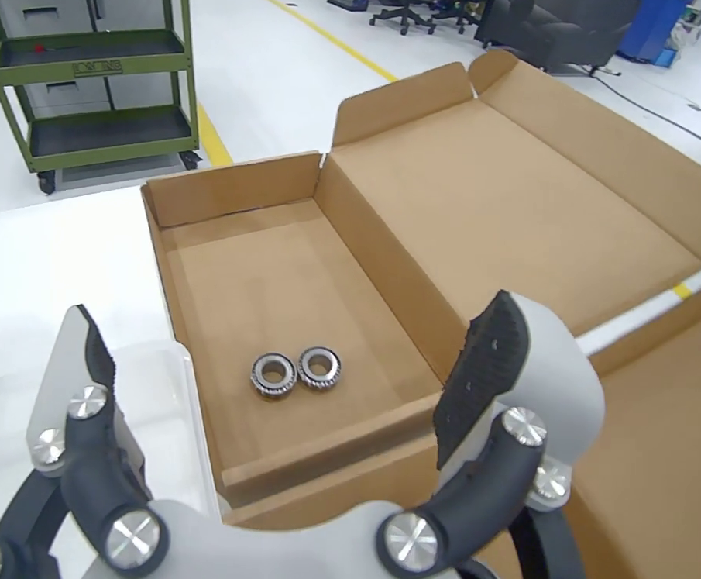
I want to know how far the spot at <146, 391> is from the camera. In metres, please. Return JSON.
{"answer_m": 0.283}
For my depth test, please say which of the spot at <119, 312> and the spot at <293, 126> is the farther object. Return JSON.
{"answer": "spot at <293, 126>"}
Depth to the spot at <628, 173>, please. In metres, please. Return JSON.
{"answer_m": 0.369}
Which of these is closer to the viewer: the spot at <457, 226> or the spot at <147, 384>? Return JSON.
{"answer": "spot at <147, 384>"}
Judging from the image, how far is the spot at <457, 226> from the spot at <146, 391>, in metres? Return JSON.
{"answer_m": 0.313}
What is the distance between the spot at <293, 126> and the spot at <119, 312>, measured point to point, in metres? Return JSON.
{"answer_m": 1.619}
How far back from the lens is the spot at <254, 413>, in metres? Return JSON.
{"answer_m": 0.288}
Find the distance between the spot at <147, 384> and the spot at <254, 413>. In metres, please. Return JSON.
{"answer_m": 0.095}
